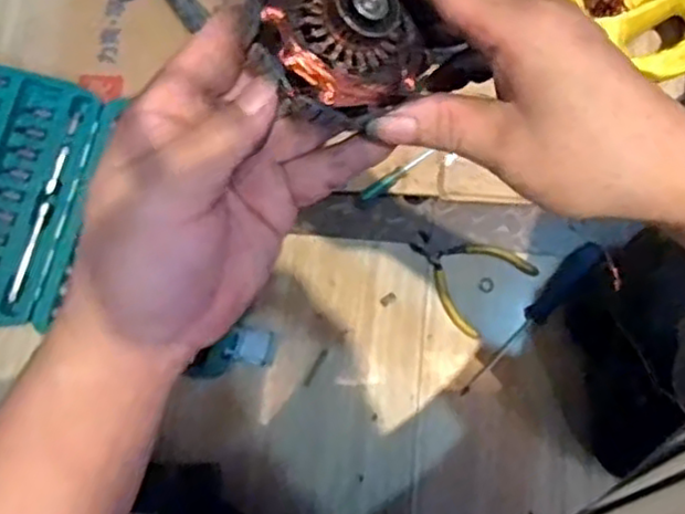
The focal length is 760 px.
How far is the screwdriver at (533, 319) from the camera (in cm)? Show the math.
Opposite edges: (598, 245), (458, 393)
Real size across the view ≈ 20.5 cm
Apparent size = √((598 − 458)² + (393 − 245)²) = 204 px
Distance = focal length × real size ÷ apparent size = 760 × 20.5 ÷ 204 = 76.4 cm
